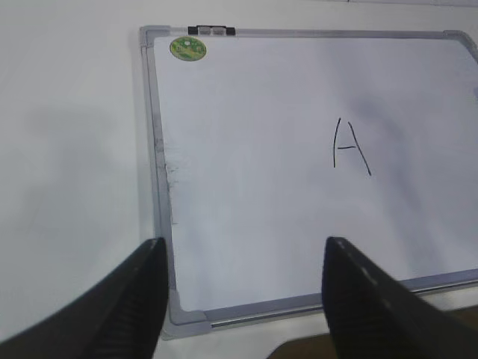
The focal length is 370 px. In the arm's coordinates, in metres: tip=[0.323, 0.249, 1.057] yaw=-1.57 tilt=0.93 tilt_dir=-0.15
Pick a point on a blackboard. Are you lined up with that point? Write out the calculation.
Blackboard: at (153, 149)
Going straight down, the gripper lands at: (184, 346)
Gap right in the picture ≈ -0.057 m
Gap up in the picture ≈ 0.215 m
Picture right, in the arm's axes = (cos(yaw), sin(yaw)) = (cos(-1.57), sin(-1.57)) = (0.001, -1.000)
Picture up, in the arm's axes = (-sin(yaw), cos(yaw)) = (1.000, 0.001)
Move = gap right × picture right + gap up × picture up = -0.057 × (0.001, -1.000) + 0.215 × (1.000, 0.001) = (0.215, 0.057) m
Goal = tip + move = (0.323, 0.249) + (0.215, 0.057) = (0.538, 0.306) m
Length of the move = √(0.215² + 0.057²) = 0.222 m
Lined up (within 0.02 m)? 0.222 ≥ 0.02, so no
